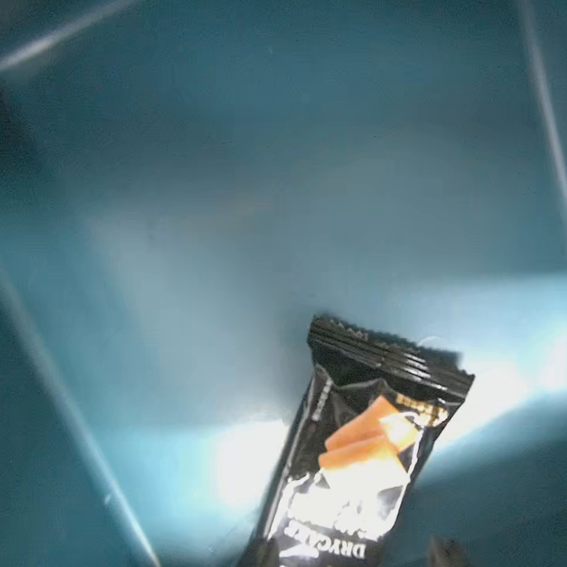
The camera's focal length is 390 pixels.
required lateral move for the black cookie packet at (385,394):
Right
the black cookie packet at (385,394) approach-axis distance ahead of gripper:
2 inches
